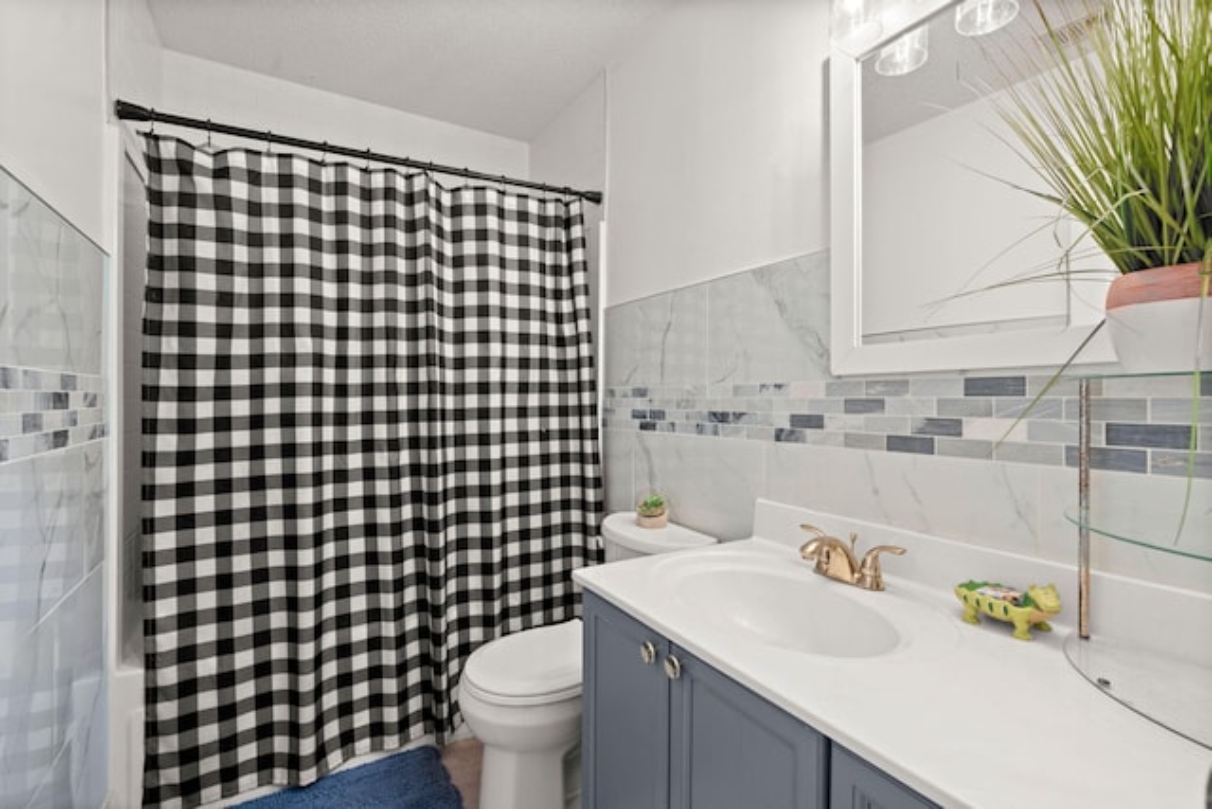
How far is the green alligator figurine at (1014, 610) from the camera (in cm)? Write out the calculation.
Opposite edges: (958, 600), (1061, 606)
Real size ≈ 16.2 cm
Size in pixels = √((1061 − 958)² + (606 − 600)²) = 103 px
Focal length ≈ 570 px
Distance from the camera = focal length × real size / size in pixels = 570 × 16.2 / 103 = 89.7 cm
